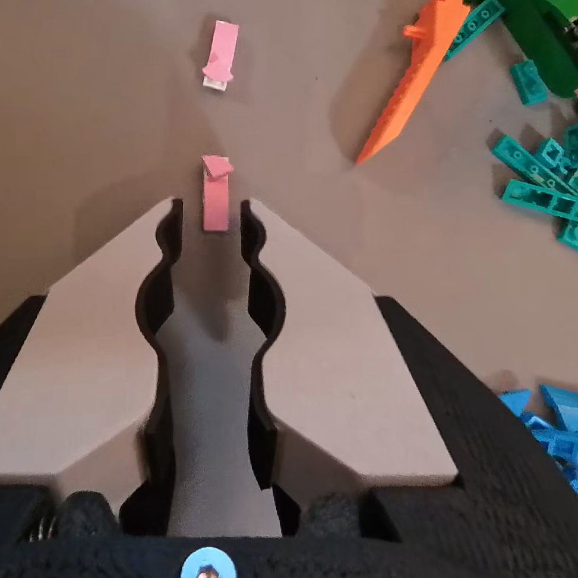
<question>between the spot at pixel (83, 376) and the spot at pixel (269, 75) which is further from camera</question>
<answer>The spot at pixel (269, 75)</answer>
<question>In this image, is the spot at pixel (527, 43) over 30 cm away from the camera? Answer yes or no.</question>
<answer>No</answer>
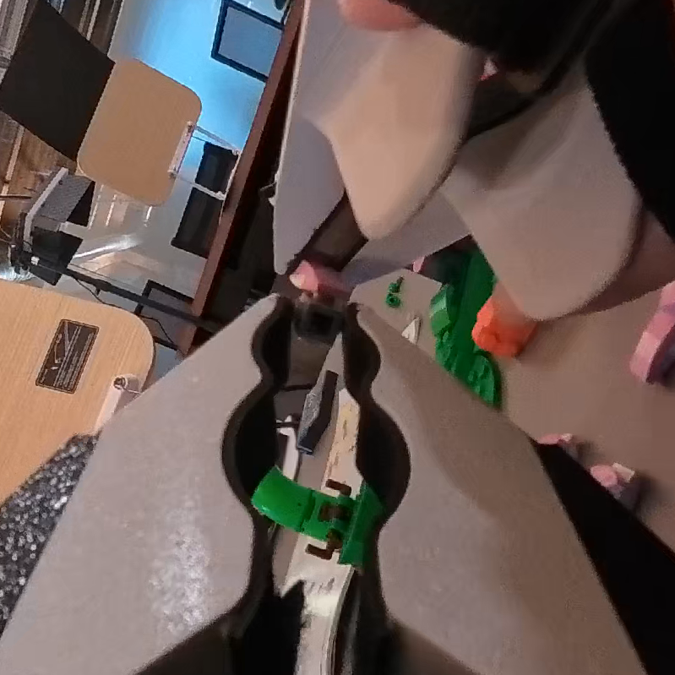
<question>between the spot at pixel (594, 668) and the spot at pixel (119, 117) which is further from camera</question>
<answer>The spot at pixel (119, 117)</answer>
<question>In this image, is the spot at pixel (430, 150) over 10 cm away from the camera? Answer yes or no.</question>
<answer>No</answer>
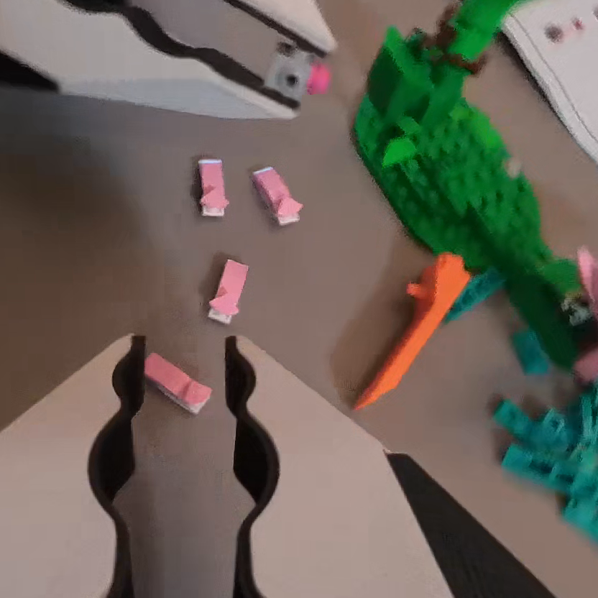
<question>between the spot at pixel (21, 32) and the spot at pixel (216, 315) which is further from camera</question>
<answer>The spot at pixel (216, 315)</answer>
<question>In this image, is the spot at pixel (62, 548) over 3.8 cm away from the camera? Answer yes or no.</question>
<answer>Yes</answer>
